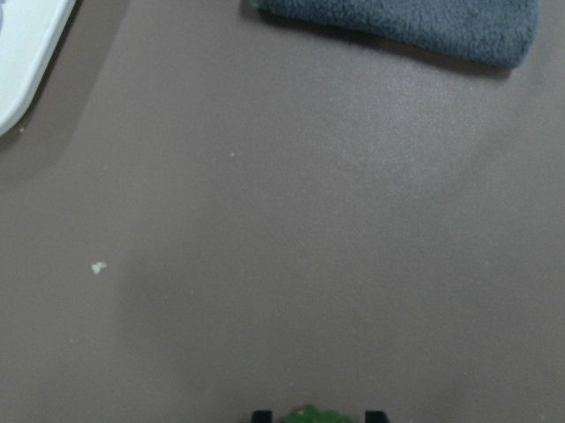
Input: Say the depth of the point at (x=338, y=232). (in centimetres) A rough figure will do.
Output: I'd estimate 17 cm.
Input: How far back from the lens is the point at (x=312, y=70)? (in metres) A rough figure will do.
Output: The camera is 0.18 m from the point at (x=312, y=70).
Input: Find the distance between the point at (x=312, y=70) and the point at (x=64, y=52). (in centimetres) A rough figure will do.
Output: 11 cm or so.
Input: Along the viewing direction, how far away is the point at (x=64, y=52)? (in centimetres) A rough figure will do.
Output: It's about 18 cm away.
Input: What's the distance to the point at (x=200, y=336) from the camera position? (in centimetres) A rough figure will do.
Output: That's 17 cm.
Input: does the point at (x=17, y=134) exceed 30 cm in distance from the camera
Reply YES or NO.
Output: NO
